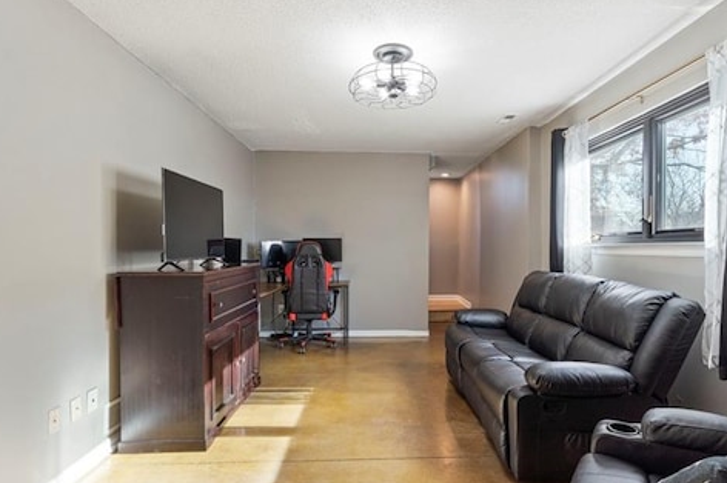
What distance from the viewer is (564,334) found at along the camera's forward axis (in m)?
2.87

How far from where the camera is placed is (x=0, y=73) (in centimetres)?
193

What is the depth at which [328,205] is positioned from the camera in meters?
5.88

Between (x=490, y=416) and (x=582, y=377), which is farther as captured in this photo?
(x=490, y=416)

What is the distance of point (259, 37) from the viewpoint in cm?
266

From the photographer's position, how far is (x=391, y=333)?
5.85 metres

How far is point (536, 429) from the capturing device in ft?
6.97

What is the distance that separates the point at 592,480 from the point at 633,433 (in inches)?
11.8

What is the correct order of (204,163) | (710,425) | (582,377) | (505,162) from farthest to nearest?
(505,162), (204,163), (582,377), (710,425)

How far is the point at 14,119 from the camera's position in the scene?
2.00 metres

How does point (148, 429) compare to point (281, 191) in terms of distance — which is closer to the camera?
point (148, 429)

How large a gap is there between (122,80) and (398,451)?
283cm

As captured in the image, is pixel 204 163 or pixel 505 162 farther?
pixel 505 162

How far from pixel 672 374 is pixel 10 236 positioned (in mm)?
3145

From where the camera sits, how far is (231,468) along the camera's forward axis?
2.44 m

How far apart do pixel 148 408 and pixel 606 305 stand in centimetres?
281

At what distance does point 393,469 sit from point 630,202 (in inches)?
99.3

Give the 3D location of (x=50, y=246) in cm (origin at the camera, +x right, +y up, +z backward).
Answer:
(-148, -3, -219)

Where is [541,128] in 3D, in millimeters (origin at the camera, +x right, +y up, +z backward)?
(1920, 1215, -4562)

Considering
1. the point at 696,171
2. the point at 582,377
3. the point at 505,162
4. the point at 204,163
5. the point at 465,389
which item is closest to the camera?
the point at 582,377

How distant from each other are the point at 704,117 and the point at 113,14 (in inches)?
131

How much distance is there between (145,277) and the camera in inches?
105

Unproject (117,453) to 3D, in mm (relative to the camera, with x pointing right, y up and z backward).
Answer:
(-1427, -1242, -2668)
